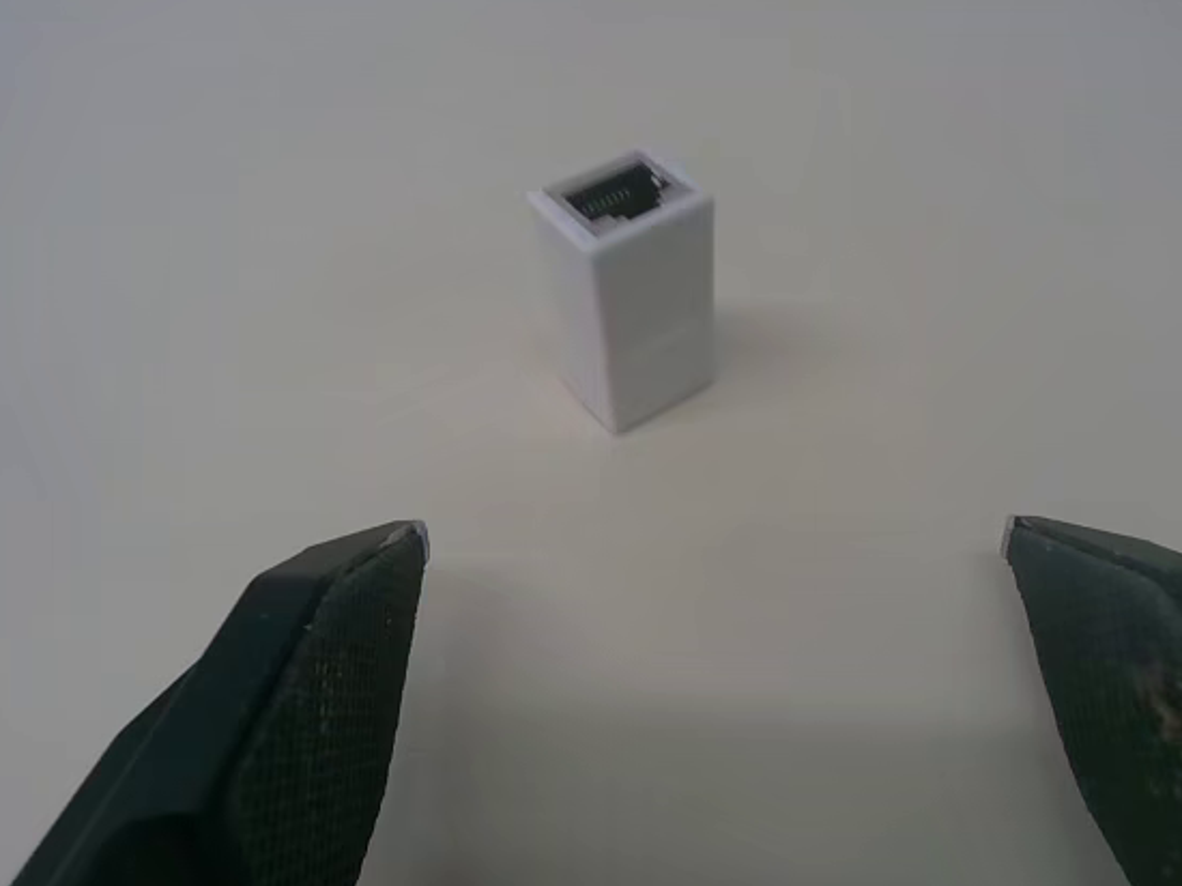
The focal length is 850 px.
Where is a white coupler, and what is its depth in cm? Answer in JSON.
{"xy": [624, 282], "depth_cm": 10.9}
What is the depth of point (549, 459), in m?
0.129
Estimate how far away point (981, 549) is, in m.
0.114
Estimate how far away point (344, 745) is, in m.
0.073
